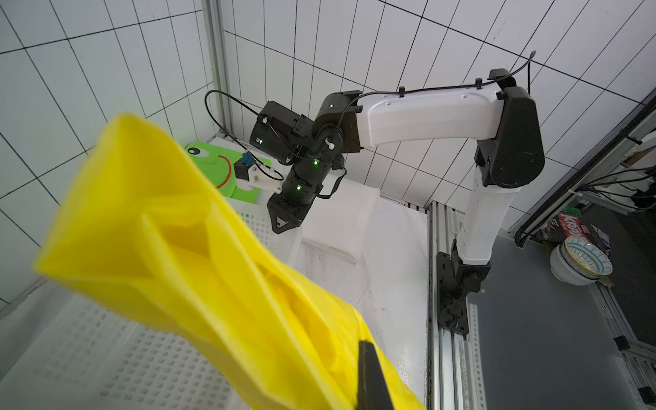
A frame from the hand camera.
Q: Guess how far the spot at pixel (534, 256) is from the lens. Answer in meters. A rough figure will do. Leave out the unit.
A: 0.74
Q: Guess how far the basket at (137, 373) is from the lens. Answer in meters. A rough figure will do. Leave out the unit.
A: 0.40
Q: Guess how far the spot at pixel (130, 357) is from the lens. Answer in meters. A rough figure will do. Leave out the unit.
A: 0.41
